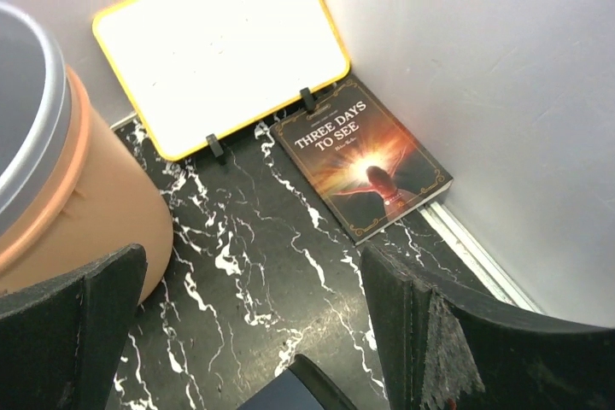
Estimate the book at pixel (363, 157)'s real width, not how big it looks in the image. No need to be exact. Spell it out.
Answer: one hundred forty-six millimetres
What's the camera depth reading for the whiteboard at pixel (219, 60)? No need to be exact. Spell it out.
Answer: five hundred five millimetres
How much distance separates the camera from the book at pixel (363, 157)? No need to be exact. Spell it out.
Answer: four hundred eighty-seven millimetres
